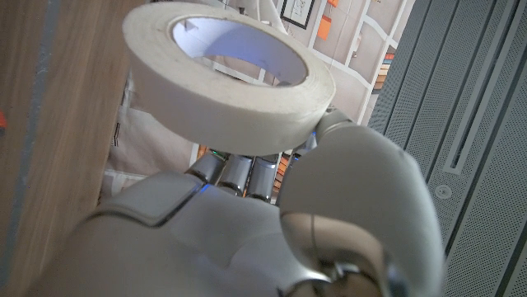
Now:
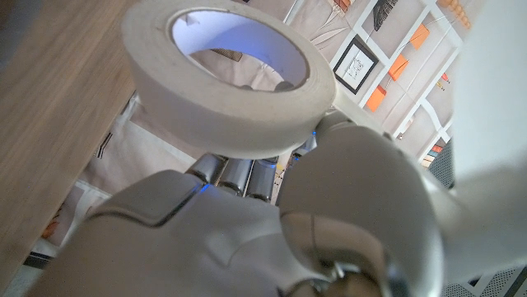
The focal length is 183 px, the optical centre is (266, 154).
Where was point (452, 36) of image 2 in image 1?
out of view
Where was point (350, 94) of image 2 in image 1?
[301, 31]
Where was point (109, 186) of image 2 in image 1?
[131, 168]
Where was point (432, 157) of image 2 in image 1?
[388, 65]
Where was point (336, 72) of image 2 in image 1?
[284, 14]
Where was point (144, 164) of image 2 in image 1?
[155, 142]
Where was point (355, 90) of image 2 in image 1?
[304, 25]
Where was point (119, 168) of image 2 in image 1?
[134, 150]
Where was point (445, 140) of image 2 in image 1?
[394, 46]
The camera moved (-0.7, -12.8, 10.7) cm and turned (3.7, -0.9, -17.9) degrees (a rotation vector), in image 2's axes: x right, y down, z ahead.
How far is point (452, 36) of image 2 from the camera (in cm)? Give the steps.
In image 1: out of view, so can't triangulate
Estimated depth ≈ 53.7 cm
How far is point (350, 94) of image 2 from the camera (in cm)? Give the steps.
In image 1: (301, 31)
Lens distortion: small, but non-square pixels can throw off triangulation
Estimated depth ≈ 52.2 cm
